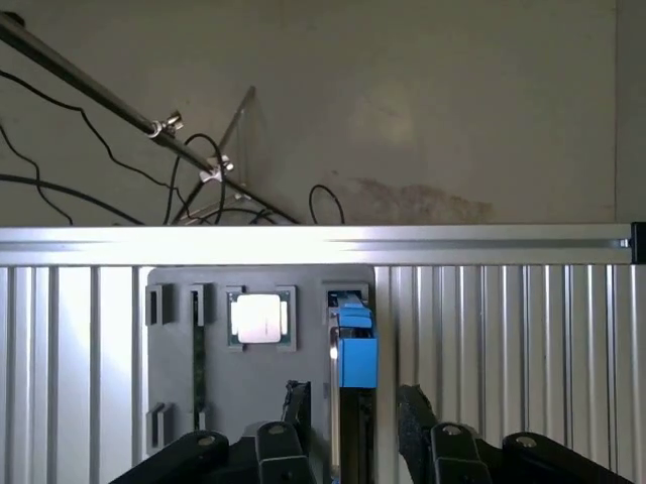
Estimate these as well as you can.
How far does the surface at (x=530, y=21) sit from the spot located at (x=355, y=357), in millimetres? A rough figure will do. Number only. 1407
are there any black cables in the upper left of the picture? yes, several black cables
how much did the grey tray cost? can't tell from the photo
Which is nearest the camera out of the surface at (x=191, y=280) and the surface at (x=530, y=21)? surface at (x=191, y=280)
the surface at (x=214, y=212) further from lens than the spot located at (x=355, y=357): yes
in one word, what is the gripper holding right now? nothing
